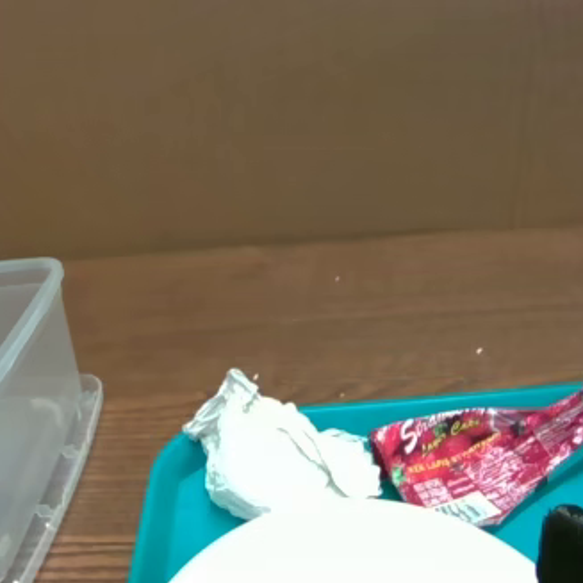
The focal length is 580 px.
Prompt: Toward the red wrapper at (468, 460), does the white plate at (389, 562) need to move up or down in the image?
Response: up

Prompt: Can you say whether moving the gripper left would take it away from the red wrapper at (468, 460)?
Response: yes

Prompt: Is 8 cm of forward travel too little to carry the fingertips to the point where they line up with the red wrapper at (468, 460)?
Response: yes

